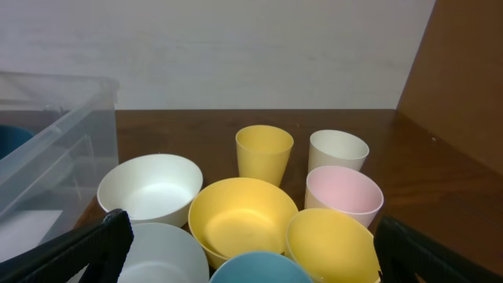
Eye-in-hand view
Of the light blue cup @ x=257, y=266 and the white bowl @ x=151, y=187, the object located farther from the end-effector's fingertips is the white bowl.
Pushing the yellow bowl @ x=241, y=211 to the light blue cup @ x=257, y=266 moves it, in depth from the camera, closer
Relative to the pink cup @ x=343, y=191, the gripper is on the left.
From the camera's view, the hand is located, with respect to the yellow bowl @ x=241, y=211, on the right.
In image terms, the vertical direction the pink cup @ x=343, y=191 must move to reach the light blue cup @ x=257, y=266 is down.
Judged by distance to the camera, the light blue cup @ x=257, y=266 versus the pink cup @ x=343, y=191 is closer.
